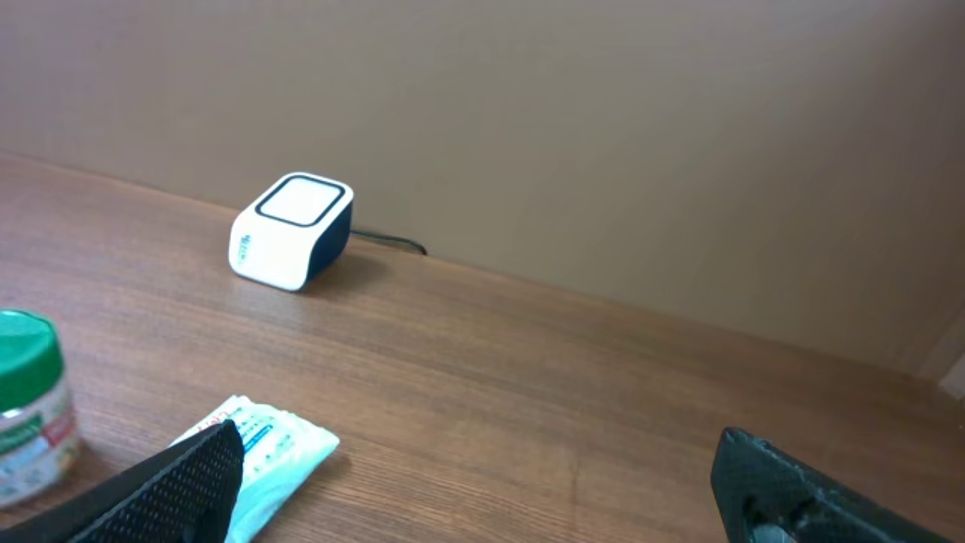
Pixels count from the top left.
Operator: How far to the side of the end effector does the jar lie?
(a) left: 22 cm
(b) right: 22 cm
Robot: (a) left: 22 cm
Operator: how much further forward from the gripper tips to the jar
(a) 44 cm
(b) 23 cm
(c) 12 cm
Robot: (c) 12 cm
